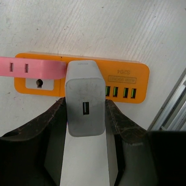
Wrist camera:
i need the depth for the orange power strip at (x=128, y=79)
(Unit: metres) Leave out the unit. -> 0.204
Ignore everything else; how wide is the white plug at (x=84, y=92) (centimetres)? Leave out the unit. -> 3.1
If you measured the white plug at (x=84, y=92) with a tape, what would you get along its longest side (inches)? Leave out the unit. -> 2.9
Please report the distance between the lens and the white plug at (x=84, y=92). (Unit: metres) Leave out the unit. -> 0.135
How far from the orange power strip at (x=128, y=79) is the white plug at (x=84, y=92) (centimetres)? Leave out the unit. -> 8.5
